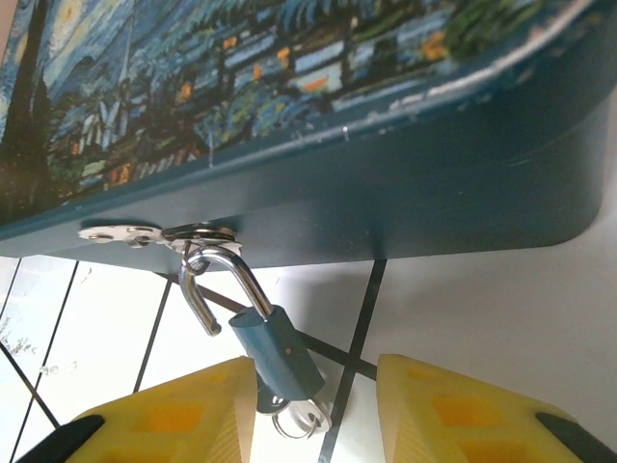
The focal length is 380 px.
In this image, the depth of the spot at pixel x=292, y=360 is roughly 0.100 meters.
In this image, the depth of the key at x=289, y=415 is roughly 0.120 meters.
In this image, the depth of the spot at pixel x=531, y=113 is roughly 0.035 meters.
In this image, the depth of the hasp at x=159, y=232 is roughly 0.079 meters.
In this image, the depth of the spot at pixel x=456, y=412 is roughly 0.071 meters.
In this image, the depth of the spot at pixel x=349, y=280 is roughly 0.119 meters.
